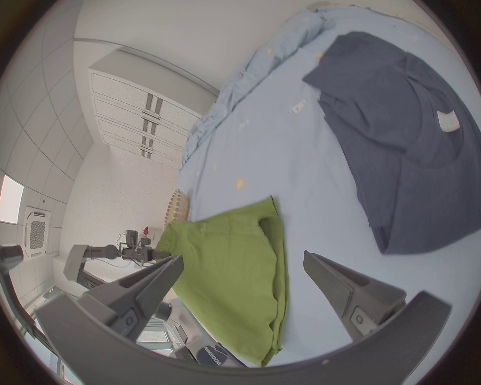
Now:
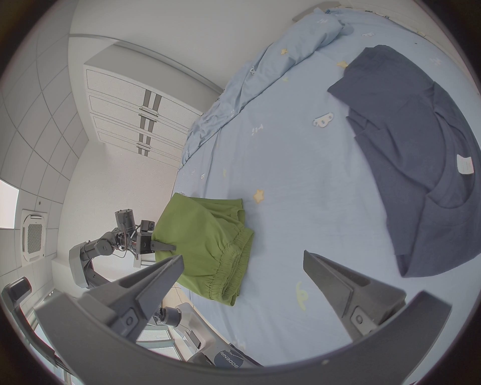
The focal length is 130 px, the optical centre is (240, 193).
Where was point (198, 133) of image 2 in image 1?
[196, 134]
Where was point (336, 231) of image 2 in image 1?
[305, 209]
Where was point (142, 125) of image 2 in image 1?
[145, 127]
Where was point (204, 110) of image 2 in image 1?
[203, 113]
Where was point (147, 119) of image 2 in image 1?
[150, 122]
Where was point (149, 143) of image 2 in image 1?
[152, 146]
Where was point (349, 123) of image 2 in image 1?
[320, 105]
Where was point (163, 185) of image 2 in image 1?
[165, 187]
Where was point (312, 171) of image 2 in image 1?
[285, 154]
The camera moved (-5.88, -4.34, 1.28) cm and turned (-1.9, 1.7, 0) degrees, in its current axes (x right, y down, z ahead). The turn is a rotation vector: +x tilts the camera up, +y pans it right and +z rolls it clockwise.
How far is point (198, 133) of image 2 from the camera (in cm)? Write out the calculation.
In image 1: (196, 134)
Lens distortion: small
Corrected for the turn = (196, 134) rotated by (1.9, -1.7, 0) degrees = (191, 128)
Parallax in x = 191 - 198 = -7 px, too small to triangulate
Estimated depth ≈ 87.8 cm
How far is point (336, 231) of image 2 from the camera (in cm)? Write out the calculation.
In image 1: (305, 209)
Lens distortion: too large to triangulate
Estimated depth ≈ 17.2 cm
